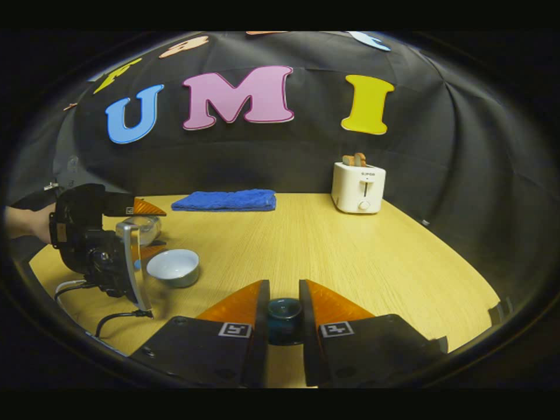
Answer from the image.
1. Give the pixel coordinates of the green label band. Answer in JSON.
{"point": null}
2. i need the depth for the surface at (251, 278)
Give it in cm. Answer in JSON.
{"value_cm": 23}
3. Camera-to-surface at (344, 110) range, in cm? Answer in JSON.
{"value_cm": 44}
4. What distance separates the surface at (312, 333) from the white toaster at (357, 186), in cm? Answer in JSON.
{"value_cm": 43}
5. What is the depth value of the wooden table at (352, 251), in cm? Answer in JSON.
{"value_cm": 29}
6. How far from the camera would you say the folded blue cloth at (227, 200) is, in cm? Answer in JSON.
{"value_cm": 53}
